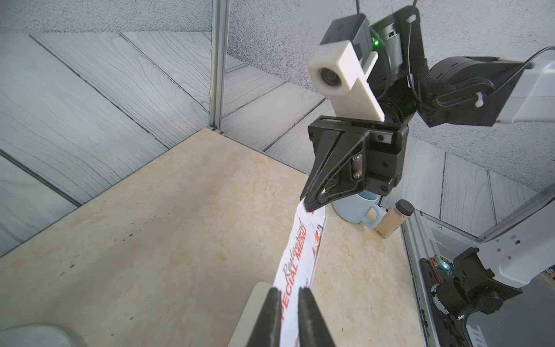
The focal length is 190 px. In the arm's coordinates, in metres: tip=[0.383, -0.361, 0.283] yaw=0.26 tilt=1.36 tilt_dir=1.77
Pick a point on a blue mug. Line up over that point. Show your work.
Blue mug: at (357, 206)
Spot straight below the gripper: (284, 293)
Error right in the picture: about 0.254 m
Error up in the picture: about 0.309 m
Picture right, in the arm's axes = (cos(yaw), sin(yaw)) = (cos(0.26), sin(0.26)) = (0.966, 0.257)
Picture up, in the arm's axes = (-sin(yaw), cos(yaw)) = (-0.257, 0.966)
Move = error right * picture right + error up * picture up = 0.254 * (0.966, 0.257) + 0.309 * (-0.257, 0.966) = (0.166, 0.364) m
Target = tip + move = (0.383, -0.361) + (0.166, 0.364) = (0.549, 0.003) m
Distance to move = sqrt(0.166^2 + 0.364^2) = 0.400 m
Lined up before the move (within 0.02 m)? 0.400 >= 0.02, so no
